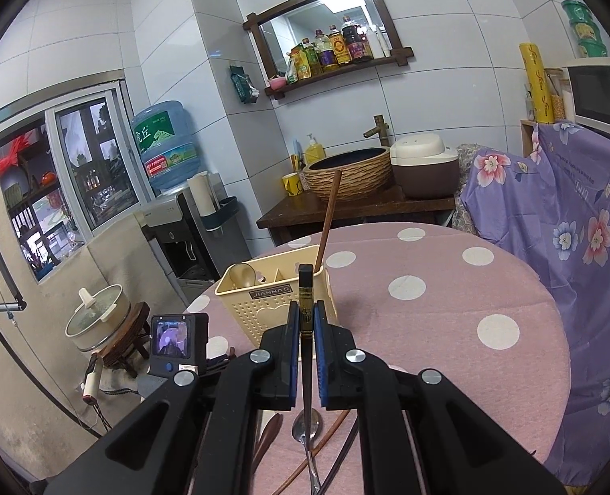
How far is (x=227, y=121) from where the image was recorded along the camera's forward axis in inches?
35.75

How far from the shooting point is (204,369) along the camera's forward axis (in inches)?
9.66

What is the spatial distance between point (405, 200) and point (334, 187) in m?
0.620

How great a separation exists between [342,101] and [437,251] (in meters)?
0.936

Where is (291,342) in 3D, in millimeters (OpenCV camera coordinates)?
(-5, 35, 87)

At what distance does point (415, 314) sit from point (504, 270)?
20.8 centimetres

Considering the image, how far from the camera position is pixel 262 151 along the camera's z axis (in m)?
1.115

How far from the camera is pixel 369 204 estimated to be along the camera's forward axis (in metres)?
0.829

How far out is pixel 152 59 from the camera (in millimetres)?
833

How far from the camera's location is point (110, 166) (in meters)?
0.912

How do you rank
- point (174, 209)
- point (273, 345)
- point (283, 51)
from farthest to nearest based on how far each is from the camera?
point (283, 51)
point (174, 209)
point (273, 345)

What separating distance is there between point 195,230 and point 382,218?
28.87 inches

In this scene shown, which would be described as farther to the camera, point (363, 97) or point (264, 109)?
point (264, 109)

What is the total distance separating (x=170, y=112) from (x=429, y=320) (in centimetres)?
113.4

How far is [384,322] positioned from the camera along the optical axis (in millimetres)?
365

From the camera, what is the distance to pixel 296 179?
1.208 meters

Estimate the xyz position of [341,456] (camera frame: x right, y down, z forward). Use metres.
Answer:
(0.040, 0.234, 0.200)

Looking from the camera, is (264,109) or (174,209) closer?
(174,209)

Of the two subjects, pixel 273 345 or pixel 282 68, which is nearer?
pixel 273 345

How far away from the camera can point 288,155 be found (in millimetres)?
1310

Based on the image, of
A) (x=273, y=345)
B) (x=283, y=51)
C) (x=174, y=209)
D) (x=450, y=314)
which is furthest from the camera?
(x=283, y=51)

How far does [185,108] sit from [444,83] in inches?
48.09

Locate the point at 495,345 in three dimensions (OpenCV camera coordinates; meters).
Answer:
(0.262, 0.136, 0.244)
